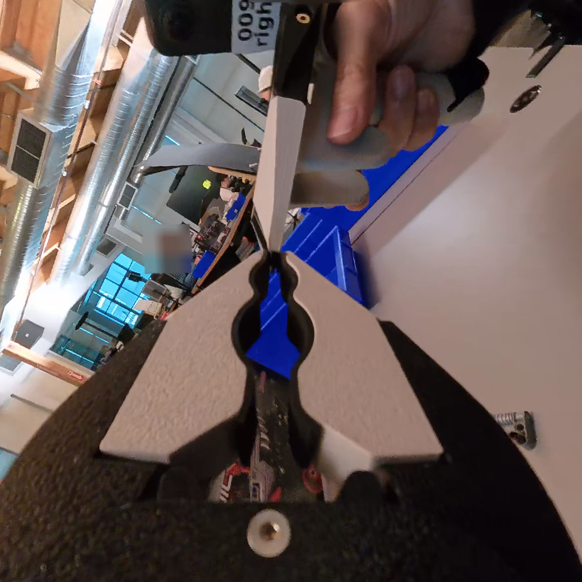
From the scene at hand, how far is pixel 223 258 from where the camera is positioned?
368.5 centimetres

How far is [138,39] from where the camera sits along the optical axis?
4.339 metres

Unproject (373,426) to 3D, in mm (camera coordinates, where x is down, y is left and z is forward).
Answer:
(27, -16, 70)

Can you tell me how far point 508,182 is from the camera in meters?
0.382

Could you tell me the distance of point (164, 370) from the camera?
3.13 inches

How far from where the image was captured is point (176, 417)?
2.73 inches

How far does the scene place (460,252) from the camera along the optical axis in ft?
1.263

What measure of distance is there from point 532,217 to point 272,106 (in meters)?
0.285

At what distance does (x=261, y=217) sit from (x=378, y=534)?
5.06 inches

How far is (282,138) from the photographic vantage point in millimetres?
148

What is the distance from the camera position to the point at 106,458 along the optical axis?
0.062m

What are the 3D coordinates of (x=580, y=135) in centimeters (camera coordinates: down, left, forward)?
(-14.1, -26.0, 33.3)

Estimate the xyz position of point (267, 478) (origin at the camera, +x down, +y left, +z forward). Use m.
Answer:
(0.166, 0.022, 0.309)

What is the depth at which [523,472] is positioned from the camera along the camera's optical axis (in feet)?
0.210

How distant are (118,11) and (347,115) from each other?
432.9 cm
